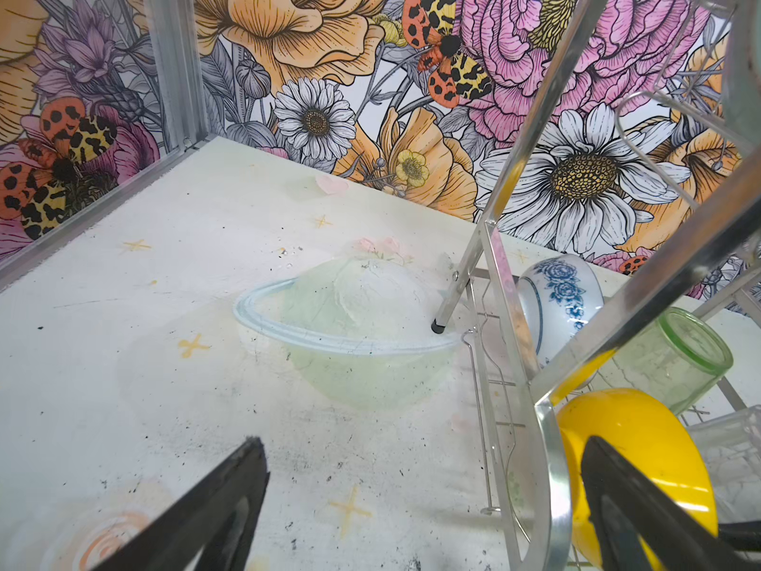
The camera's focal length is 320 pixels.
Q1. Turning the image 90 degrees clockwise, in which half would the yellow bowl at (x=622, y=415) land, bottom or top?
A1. bottom

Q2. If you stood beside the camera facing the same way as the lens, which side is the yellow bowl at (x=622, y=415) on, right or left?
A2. right

